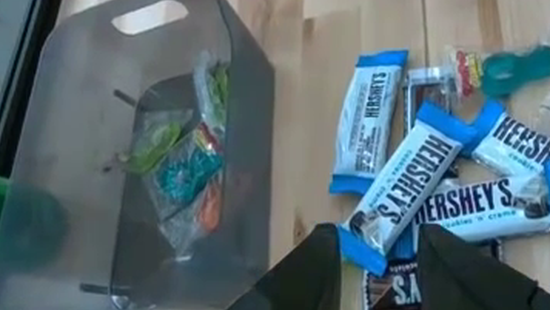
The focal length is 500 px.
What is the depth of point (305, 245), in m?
0.09
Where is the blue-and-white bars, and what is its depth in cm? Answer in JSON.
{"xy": [430, 176], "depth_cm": 25.8}
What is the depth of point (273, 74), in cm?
34.7
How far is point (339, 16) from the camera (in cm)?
34.4
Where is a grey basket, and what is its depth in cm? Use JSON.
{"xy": [100, 76], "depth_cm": 36.2}
